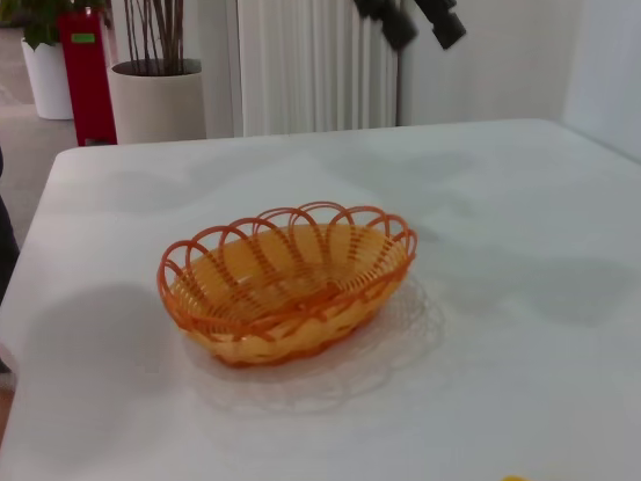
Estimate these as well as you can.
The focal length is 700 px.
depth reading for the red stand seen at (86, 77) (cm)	305.1
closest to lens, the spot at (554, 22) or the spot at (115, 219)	spot at (115, 219)
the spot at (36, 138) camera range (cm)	323.5
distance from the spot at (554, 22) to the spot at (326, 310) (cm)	73.2
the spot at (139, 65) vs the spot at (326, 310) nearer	spot at (326, 310)
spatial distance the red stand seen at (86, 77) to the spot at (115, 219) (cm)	266.2
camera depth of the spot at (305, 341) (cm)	39.0
